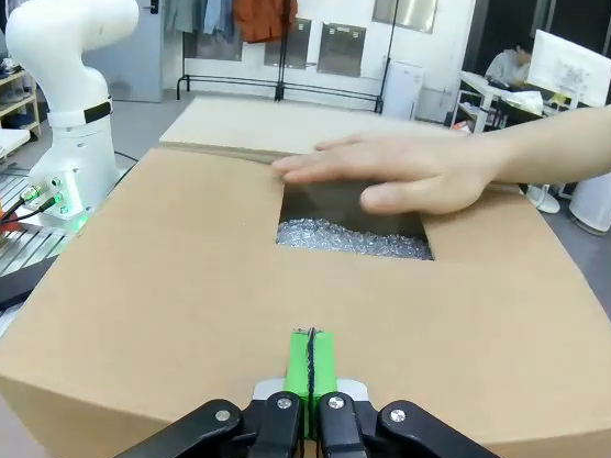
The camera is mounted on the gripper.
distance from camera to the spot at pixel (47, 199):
59.1 centimetres
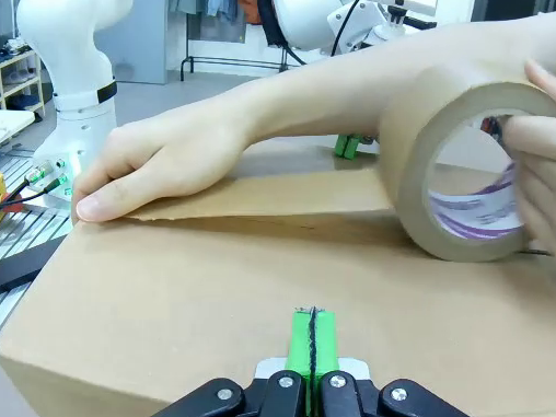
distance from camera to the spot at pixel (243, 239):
21.7 centimetres
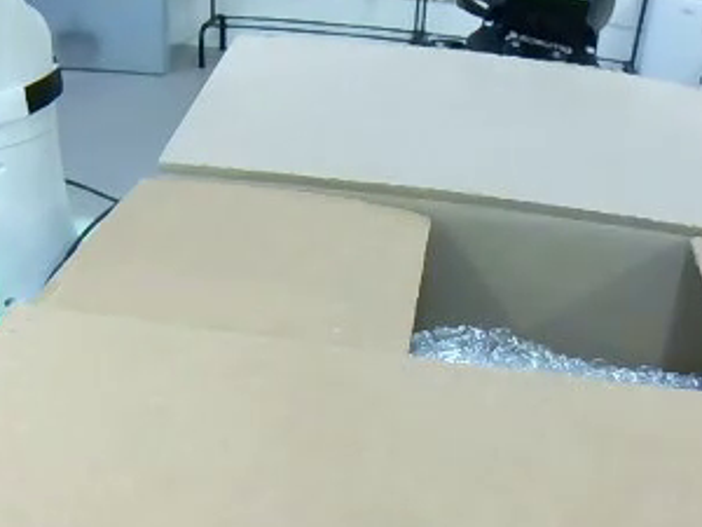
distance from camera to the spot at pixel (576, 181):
34.9 centimetres
